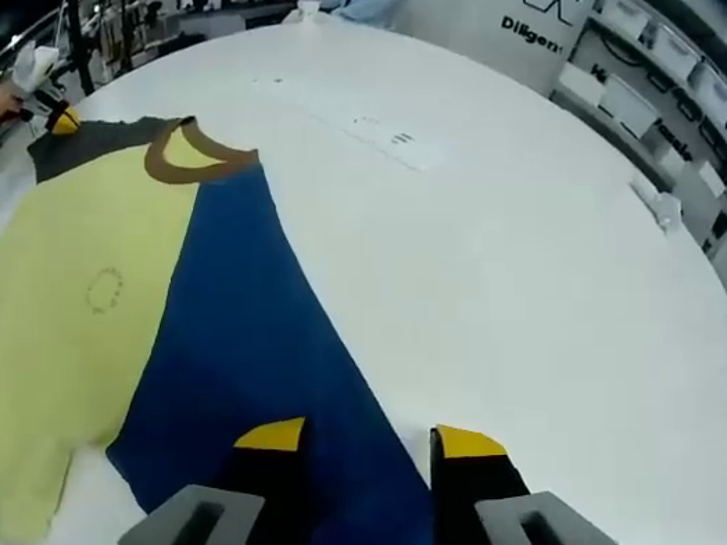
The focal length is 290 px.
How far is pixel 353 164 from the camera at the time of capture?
227mm

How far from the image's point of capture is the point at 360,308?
0.157m

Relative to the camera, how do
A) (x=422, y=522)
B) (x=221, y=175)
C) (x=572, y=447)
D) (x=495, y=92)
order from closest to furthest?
(x=422, y=522)
(x=572, y=447)
(x=221, y=175)
(x=495, y=92)

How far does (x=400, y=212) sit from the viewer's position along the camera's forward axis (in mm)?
202

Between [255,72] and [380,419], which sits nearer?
[380,419]

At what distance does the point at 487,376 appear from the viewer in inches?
5.68

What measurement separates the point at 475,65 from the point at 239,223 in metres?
0.717

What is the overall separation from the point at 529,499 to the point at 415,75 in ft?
1.702

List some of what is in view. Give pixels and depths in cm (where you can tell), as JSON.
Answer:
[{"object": "blue sleeve", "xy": [265, 347], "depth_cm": 13.4}, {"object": "yellow shirt", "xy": [57, 321]}, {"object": "table", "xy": [529, 264], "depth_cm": 19.6}]

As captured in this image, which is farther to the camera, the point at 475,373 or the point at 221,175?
the point at 221,175

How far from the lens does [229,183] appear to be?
189 mm

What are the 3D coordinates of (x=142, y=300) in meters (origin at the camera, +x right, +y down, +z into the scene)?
(-0.127, 0.014, 0.133)

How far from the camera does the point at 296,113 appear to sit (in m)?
0.268

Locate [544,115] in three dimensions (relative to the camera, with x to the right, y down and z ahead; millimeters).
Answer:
(354, -317, 439)

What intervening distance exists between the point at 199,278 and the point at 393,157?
18.2 centimetres

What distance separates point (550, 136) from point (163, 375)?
0.550 m

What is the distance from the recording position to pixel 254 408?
11.6 centimetres

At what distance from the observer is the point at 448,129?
293 mm
